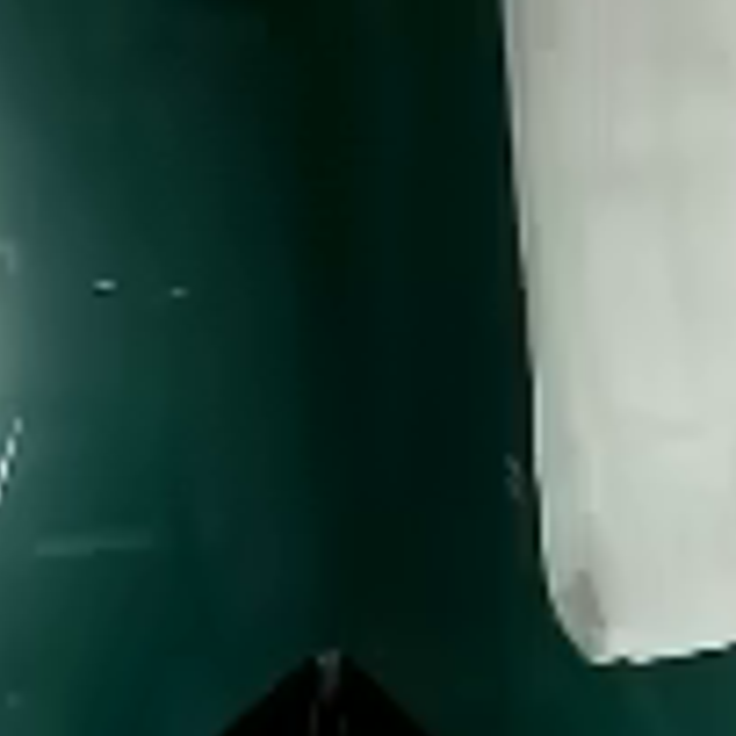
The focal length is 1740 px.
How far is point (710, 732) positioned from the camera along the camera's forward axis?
0.400 metres

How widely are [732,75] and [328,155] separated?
0.252 feet

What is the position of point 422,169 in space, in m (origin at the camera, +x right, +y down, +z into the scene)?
(0.010, -0.038, 0.338)

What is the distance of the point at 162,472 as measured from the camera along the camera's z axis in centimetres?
35.5

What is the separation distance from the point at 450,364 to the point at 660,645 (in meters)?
0.082

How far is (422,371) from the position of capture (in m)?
0.355

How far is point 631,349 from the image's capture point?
34.8cm

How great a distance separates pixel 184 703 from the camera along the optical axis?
14.85 inches

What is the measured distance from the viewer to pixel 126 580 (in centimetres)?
36.4

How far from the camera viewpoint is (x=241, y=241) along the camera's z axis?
0.339 meters

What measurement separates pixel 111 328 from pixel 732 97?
127mm

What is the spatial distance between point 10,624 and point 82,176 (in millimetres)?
99

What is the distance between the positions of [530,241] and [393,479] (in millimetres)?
59

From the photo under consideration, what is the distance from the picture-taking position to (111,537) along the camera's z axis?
35.9 cm

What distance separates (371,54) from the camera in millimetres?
328

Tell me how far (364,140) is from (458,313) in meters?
0.041

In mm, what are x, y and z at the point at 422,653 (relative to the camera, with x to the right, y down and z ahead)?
(12, 63, 381)

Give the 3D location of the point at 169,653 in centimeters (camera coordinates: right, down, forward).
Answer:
(-4.3, 6.2, 37.2)
